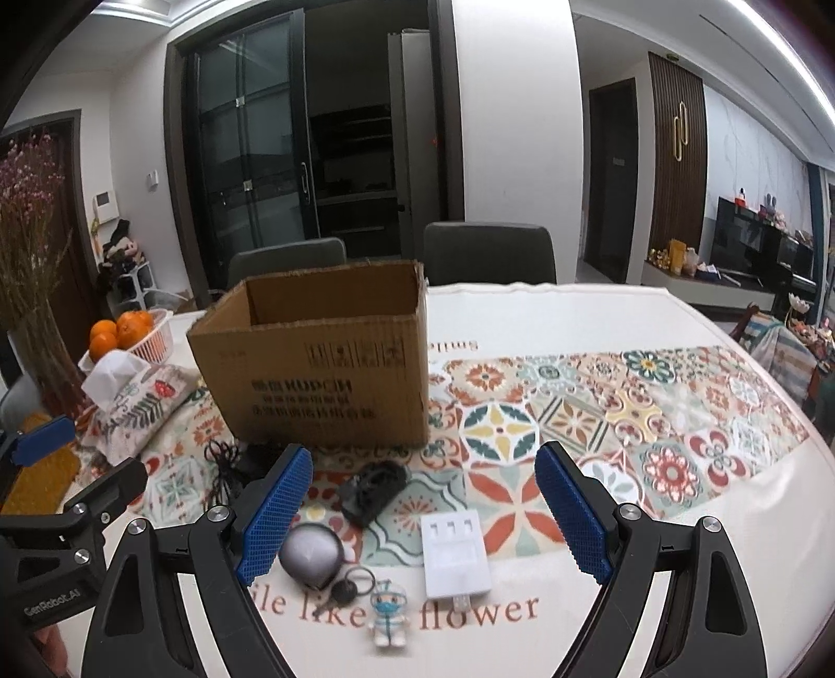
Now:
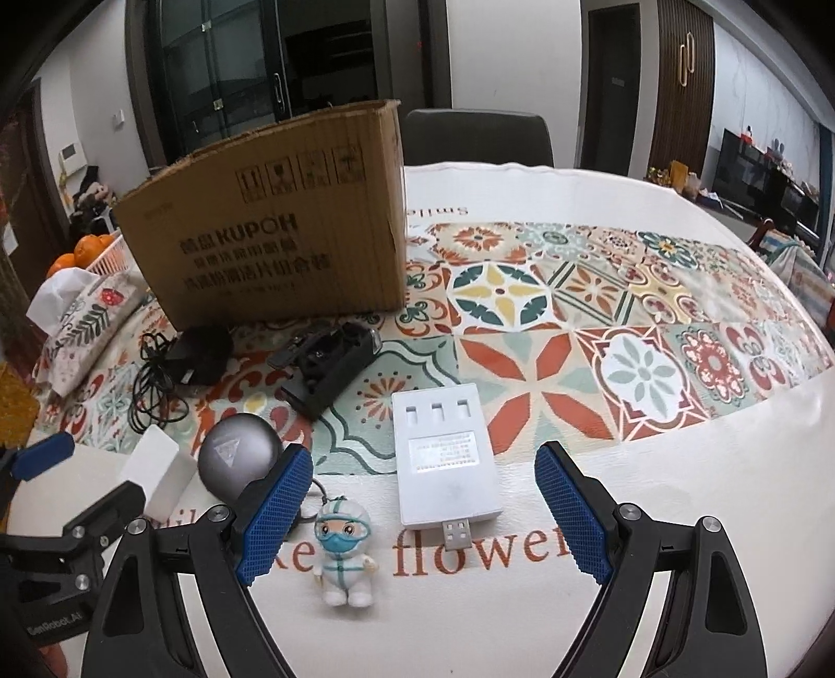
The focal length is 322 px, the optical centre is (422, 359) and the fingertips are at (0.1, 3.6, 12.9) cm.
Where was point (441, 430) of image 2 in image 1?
[453, 540]
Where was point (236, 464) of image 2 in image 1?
[313, 558]
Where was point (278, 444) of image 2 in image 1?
[339, 543]
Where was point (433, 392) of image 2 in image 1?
[449, 514]
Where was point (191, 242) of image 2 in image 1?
[262, 383]
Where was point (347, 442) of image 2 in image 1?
[388, 544]
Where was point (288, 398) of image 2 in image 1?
[343, 512]
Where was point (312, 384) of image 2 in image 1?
[363, 505]
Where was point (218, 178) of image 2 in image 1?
[290, 345]
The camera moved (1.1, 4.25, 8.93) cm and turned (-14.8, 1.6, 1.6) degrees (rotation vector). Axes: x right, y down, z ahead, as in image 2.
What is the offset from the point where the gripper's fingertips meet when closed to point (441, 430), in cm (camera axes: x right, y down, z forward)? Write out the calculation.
In image 1: (453, 540)
Lens distortion: too large to triangulate
Depth ≈ 16.0 cm
Right of the camera = (x - centre x) * depth / focal length = (441 - 422) * 16.0 / 322 = 0.9 cm
Down from the camera = (y - centre y) * depth / focal length = (430 - 359) * 16.0 / 322 = 3.5 cm
Offset = (right, down, depth) - fingertips = (0.9, 3.5, 16.0) - (0.1, 3.6, 12.9) = (0.8, -0.1, 3.1) cm
Between the fingers? no
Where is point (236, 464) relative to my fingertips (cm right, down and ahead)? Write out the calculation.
In image 1: (313, 558)
Lens distortion: too large to triangulate
Depth ≈ 13.8 cm
Right of the camera ≈ -9.5 cm
Down from the camera ≈ 5.4 cm
Offset = (right, down, depth) - fingertips = (-9.5, 5.4, 13.8) - (0.1, 3.6, 12.9) = (-9.6, 1.8, 0.9) cm
Between the fingers? no
